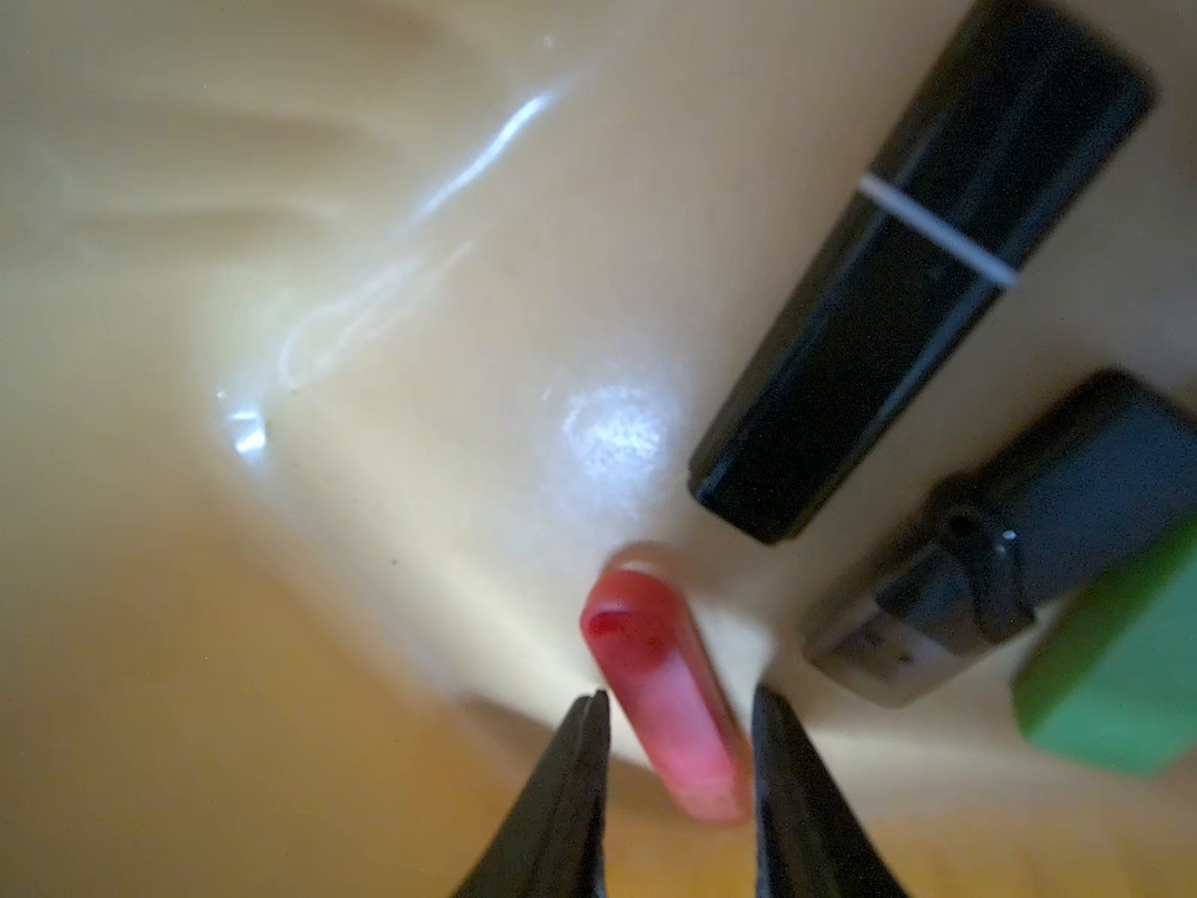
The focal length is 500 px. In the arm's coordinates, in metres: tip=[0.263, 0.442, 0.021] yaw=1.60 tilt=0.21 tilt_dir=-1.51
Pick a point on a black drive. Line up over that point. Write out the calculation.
Black drive: at (901, 310)
Going straight down, the gripper lands at: (684, 733)
Gap right in the image ≈ 0.022 m
Gap up in the image ≈ 0.075 m
Image right, in the arm's axes = (cos(yaw), sin(yaw)) = (cos(1.60), sin(1.60)) = (-0.029, 1.000)
Image up, in the arm's axes = (-sin(yaw), cos(yaw)) = (-1.000, -0.029)
Move = gap right × image right + gap up × image up = 0.022 × (-0.029, 1.000) + 0.075 × (-1.000, -0.029) = (-0.076, 0.020) m
Goal = tip + move = (0.263, 0.442) + (-0.076, 0.020) = (0.187, 0.462) m
Distance to move = √((-0.076)² + 0.020²) = 0.079 m
Lined up before the move (within 0.02 m)? 0.079 ≥ 0.02, so no
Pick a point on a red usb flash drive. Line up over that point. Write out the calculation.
Red usb flash drive: at (666, 700)
Going straight down, the gripper lands at: (684, 733)
Gap right in the image ≈ -0.003 m
Gap up in the image ≈ 0.013 m
Image right, in the arm's axes = (cos(yaw), sin(yaw)) = (cos(1.60), sin(1.60)) = (-0.029, 1.000)
Image up, in the arm's axes = (-sin(yaw), cos(yaw)) = (-1.000, -0.029)
Move = gap right × image right + gap up × image up = -0.003 × (-0.029, 1.000) + 0.013 × (-1.000, -0.029) = (-0.013, -0.003) m
Goal = tip + move = (0.263, 0.442) + (-0.013, -0.003) = (0.250, 0.439) m
Distance to move = √((-0.013)² + (-0.003)²) = 0.013 m
Lined up before the move (within 0.02 m)? 0.013 < 0.02, so yes
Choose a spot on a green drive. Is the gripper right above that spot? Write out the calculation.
Green drive: at (1189, 621)
Going straight down, the gripper lands at: (684, 733)
Gap right in the image ≈ 0.063 m
Gap up in the image ≈ 0.041 m
Image right, in the arm's axes = (cos(yaw), sin(yaw)) = (cos(1.60), sin(1.60)) = (-0.029, 1.000)
Image up, in the arm's axes = (-sin(yaw), cos(yaw)) = (-1.000, -0.029)
Move = gap right × image right + gap up × image up = 0.063 × (-0.029, 1.000) + 0.041 × (-1.000, -0.029) = (-0.043, 0.062) m
Goal = tip + move = (0.263, 0.442) + (-0.043, 0.062) = (0.220, 0.504) m
Distance to move = √((-0.043)² + 0.062²) = 0.075 m
Lined up (within 0.02 m)? 0.075 ≥ 0.02, so no
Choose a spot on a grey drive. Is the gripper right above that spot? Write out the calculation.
Grey drive: at (1017, 545)
Going straight down, the gripper lands at: (684, 733)
Gap right in the image ≈ 0.042 m
Gap up in the image ≈ 0.048 m
Image right, in the arm's axes = (cos(yaw), sin(yaw)) = (cos(1.60), sin(1.60)) = (-0.029, 1.000)
Image up, in the arm's axes = (-sin(yaw), cos(yaw)) = (-1.000, -0.029)
Move = gap right × image right + gap up × image up = 0.042 × (-0.029, 1.000) + 0.048 × (-1.000, -0.029) = (-0.049, 0.041) m
Goal = tip + move = (0.263, 0.442) + (-0.049, 0.041) = (0.214, 0.483) m
Distance to move = √((-0.049)² + 0.041²) = 0.064 m
Lined up (within 0.02 m)? 0.064 ≥ 0.02, so no
